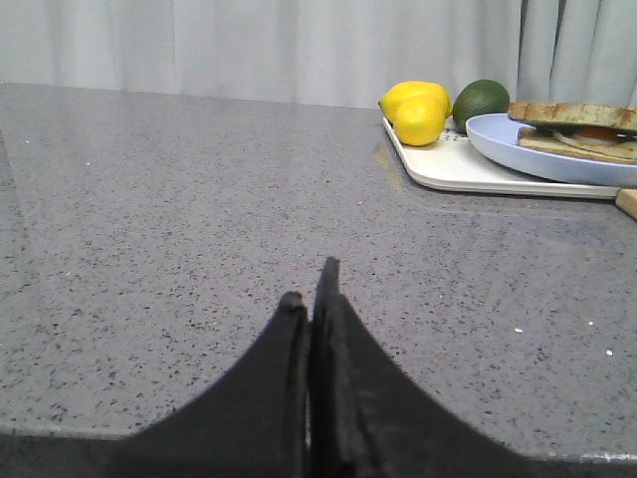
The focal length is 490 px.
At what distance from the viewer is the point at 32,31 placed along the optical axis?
0.720 meters

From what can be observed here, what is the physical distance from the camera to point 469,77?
2.489 feet

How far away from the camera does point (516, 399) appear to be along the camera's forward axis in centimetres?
21.4

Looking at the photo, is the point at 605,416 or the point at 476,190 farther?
the point at 476,190

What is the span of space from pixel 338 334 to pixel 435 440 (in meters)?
0.033

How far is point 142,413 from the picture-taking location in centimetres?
19.5

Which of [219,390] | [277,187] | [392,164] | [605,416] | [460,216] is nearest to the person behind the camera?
[219,390]

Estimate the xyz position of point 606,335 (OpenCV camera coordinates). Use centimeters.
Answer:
(15.3, 6.3, 26.2)

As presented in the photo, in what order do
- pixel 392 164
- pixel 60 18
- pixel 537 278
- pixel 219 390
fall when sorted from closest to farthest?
pixel 219 390
pixel 537 278
pixel 392 164
pixel 60 18

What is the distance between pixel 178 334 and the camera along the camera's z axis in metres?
0.241

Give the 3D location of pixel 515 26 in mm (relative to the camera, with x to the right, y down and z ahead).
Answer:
(281, -273, 707)

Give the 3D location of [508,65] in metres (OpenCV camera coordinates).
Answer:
(0.283, -0.227, 0.737)

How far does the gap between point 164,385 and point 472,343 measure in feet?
0.487

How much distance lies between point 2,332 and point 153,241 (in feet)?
0.353

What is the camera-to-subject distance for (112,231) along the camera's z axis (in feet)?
1.104

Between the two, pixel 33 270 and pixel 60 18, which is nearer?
pixel 33 270

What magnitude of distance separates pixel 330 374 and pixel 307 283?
206mm

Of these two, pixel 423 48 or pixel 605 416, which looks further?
pixel 423 48

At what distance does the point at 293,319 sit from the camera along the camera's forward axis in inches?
3.95

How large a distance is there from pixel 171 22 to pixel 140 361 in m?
0.615

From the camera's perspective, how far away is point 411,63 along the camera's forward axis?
0.745m

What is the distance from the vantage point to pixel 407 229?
36.5cm

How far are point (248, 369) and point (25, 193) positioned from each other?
0.378m
